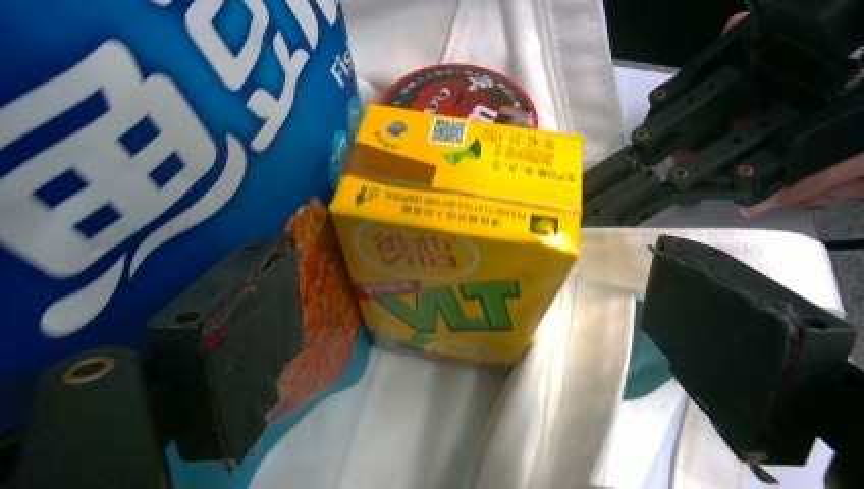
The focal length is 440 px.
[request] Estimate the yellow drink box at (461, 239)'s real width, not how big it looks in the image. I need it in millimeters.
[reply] Approximately 63 mm.
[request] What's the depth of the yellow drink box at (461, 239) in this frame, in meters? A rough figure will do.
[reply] Approximately 0.11 m.
